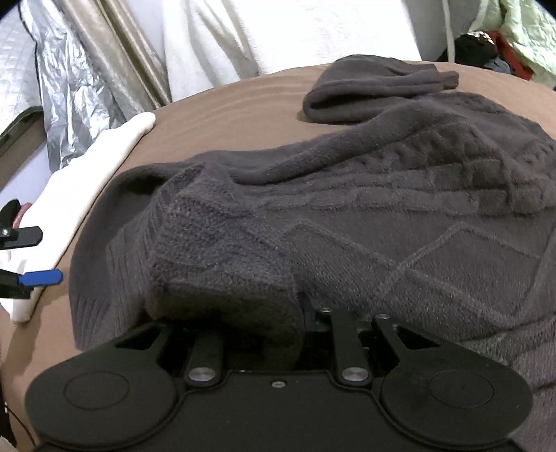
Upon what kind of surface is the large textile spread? It is spread upon a brown surface with a rounded corner.
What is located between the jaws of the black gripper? A bunched portion of the dark fabric is between the jaws of the gripper.
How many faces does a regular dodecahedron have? Twelve faces
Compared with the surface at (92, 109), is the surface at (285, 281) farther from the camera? No
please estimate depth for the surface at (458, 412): Around 36 mm
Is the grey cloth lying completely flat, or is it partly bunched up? The grey cloth is partly bunched up.
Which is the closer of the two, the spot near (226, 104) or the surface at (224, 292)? The surface at (224, 292)
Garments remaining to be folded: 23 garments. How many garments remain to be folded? There are 23 garments remaining to be folded.
